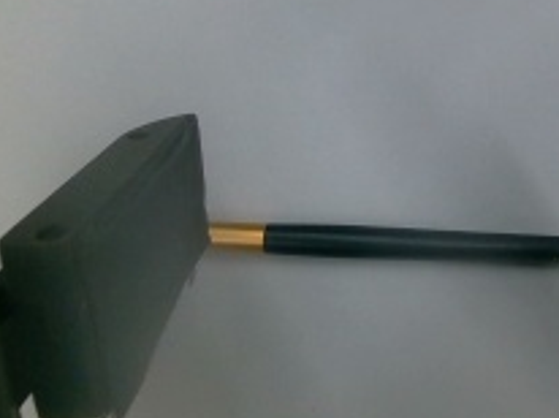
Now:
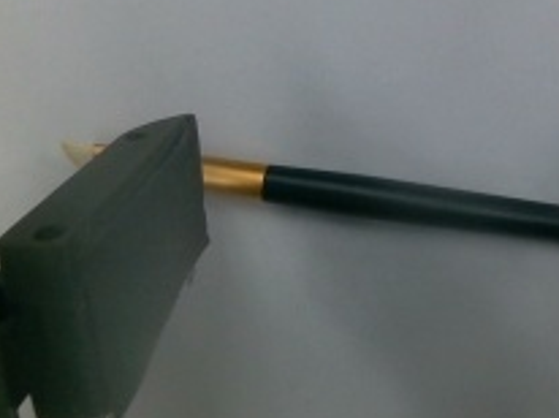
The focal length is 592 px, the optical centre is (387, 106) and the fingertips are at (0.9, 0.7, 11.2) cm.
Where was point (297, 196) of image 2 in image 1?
[296, 247]
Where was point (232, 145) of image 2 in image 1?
[231, 209]
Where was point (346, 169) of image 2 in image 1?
[332, 221]
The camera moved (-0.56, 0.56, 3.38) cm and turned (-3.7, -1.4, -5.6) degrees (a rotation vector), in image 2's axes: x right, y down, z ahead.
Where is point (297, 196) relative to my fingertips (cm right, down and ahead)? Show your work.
Same point in image 1: (296, 247)
Lens distortion: small
Without the rotation = (296, 247) rotated by (3.7, 1.4, 5.6) degrees = (301, 198)
Shift in x = 301 - 297 = 4 px, too small to triangulate
Depth by eye ≈ 11.8 cm
Right of the camera = (x - centre x) × depth / focal length = (297 - 387) × 11.8 / 592 = -1.8 cm
Down from the camera = (y - centre y) × depth / focal length = (196 - 106) × 11.8 / 592 = 1.8 cm
Offset = (right, down, depth) - fingertips = (-1.8, 1.8, 11.8) - (0.9, 0.7, 11.2) = (-2.7, 1.1, 0.6) cm
If I closed now, would that point be between the fingertips? maybe
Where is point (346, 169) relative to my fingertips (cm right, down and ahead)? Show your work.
Same point in image 1: (332, 221)
Lens distortion: small
Without the rotation = (332, 221) rotated by (3.7, 1.4, 5.6) degrees = (338, 177)
Shift in x = 338 - 346 = -8 px, too small to triangulate
Depth by eye ≈ 12.4 cm
Right of the camera = (x - centre x) × depth / focal length = (346 - 387) × 12.4 / 592 = -0.9 cm
Down from the camera = (y - centre y) × depth / focal length = (169 - 106) × 12.4 / 592 = 1.3 cm
Offset = (right, down, depth) - fingertips = (-0.9, 1.3, 12.4) - (0.9, 0.7, 11.2) = (-1.8, 0.6, 1.2) cm
If I closed now, would that point be between the fingertips? maybe
